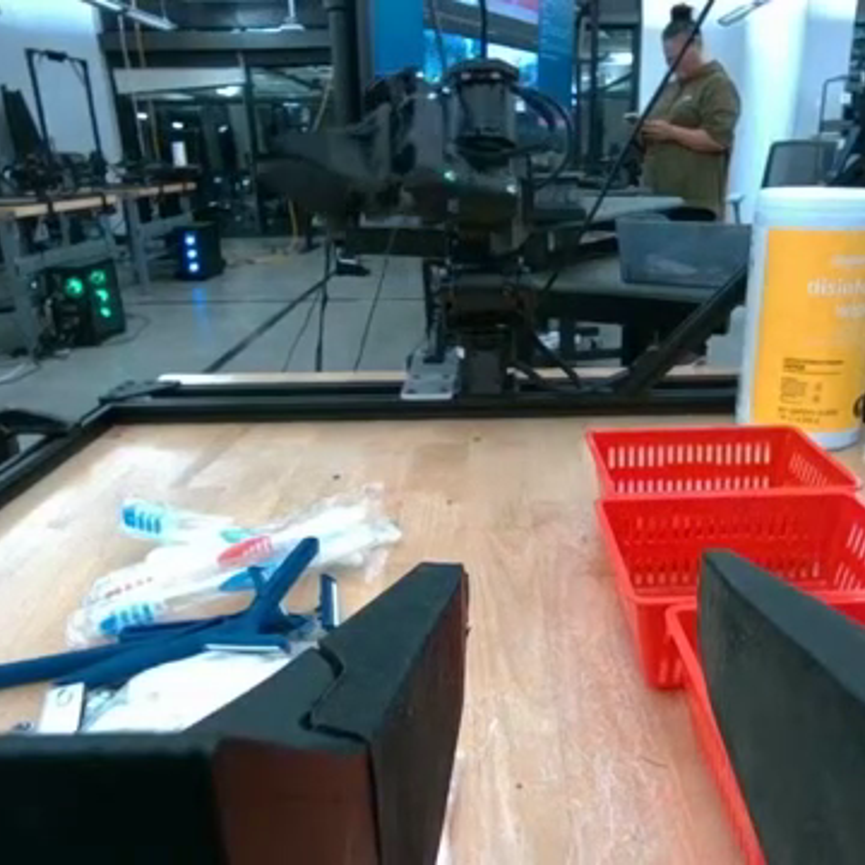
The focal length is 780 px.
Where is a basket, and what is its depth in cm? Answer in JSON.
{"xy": [661, 460], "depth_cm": 55.1}
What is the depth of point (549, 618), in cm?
42.9
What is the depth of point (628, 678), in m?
0.379
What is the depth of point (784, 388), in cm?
64.5
